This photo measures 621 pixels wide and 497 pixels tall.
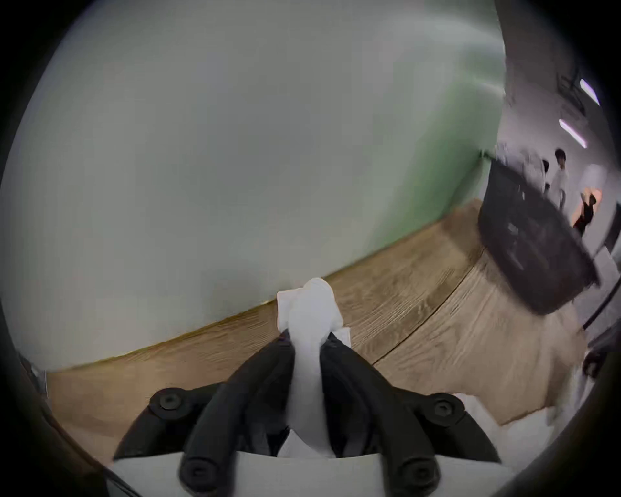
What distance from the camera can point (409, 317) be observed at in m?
0.176

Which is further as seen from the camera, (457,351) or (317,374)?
(457,351)

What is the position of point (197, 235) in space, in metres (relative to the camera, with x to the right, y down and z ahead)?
(-0.073, -0.009, 0.103)

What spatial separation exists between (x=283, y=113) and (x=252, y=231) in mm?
80

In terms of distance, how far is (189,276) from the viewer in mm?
117

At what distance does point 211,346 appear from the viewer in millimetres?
145

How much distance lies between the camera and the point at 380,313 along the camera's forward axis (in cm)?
18.0

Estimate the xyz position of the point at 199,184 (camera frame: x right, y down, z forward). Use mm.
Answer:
(-62, -36, 86)

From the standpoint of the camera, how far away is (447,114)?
0.148m

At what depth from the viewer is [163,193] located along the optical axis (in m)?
0.076

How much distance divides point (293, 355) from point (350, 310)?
11.3 centimetres

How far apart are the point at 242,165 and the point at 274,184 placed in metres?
0.025

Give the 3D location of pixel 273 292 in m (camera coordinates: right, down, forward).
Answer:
(-0.039, 0.044, 0.182)

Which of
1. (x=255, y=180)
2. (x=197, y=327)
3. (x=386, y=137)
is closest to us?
(x=255, y=180)

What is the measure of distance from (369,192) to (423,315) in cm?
14.9

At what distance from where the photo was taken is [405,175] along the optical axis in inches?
7.05

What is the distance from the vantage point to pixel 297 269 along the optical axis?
17.9 cm

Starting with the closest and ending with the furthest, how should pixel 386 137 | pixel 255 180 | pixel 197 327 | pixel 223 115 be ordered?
pixel 223 115 → pixel 255 180 → pixel 386 137 → pixel 197 327

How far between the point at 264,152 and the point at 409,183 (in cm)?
17.5

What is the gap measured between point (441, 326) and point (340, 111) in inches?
9.08

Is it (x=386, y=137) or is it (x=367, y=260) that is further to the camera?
(x=367, y=260)

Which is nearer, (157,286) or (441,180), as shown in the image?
(157,286)

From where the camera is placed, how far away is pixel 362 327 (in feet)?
0.556
